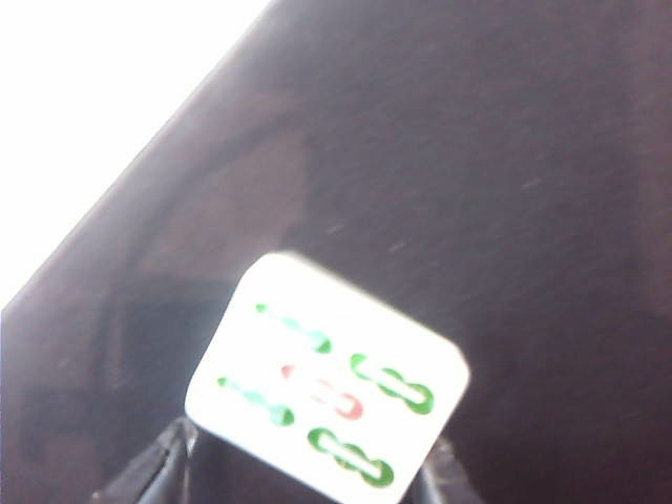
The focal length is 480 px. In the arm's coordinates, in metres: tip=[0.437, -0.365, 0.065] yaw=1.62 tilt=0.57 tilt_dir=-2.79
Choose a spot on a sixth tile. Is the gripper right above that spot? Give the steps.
Sixth tile: at (327, 376)
Spot straight below the gripper: (298, 444)
Offset right in the image ≈ 0.007 m
Offset up in the image ≈ 0.016 m
Image right, in the arm's axes = (cos(yaw), sin(yaw)) = (cos(1.62), sin(1.62)) = (-0.049, 0.999)
Image up, in the arm's axes = (-sin(yaw), cos(yaw)) = (-0.999, -0.049)
Move = offset right * image right + offset up * image up = 0.007 * (-0.049, 0.999) + 0.016 * (-0.999, -0.049) = (-0.016, 0.006) m
New position = tip + move = (0.437, -0.365) + (-0.016, 0.006) = (0.421, -0.359) m
Distance to move = sqrt((-0.016)^2 + 0.006^2) = 0.017 m
Lined up (within 0.02 m)? 0.017 < 0.02, so yes
